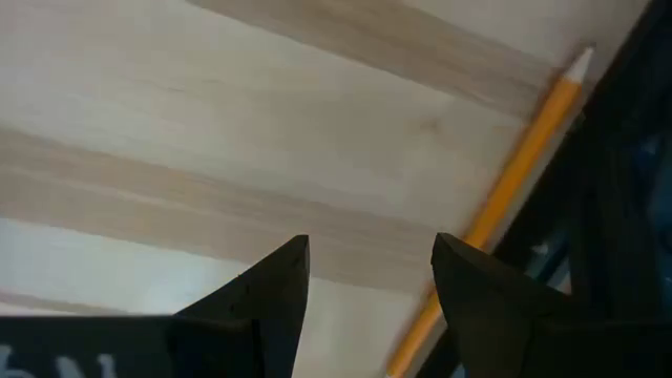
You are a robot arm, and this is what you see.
You're trying to reach the orange pencil located at (502, 200). Move left or right? Use a full sentence.
In the photo, the orange pencil located at (502, 200) is found to the right of the gripper.
Does the TCP fall short of the orange pencil located at (502, 200) after 8 cm along its heading?
no
